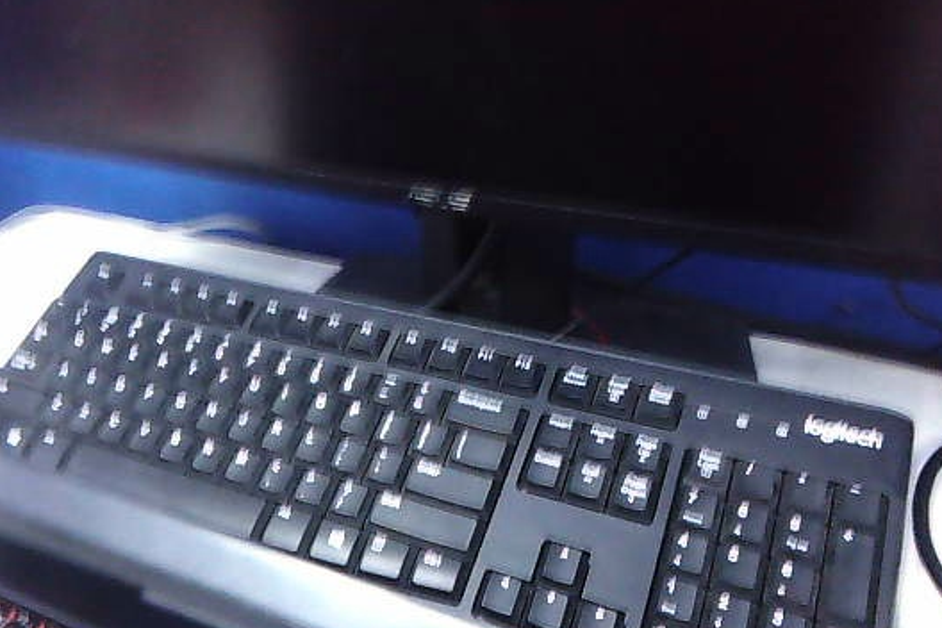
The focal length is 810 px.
I'd like the real length of the separate Logitech keyboard at (680, 527), please. Report lengths in centimetres.
Around 43.3 cm.

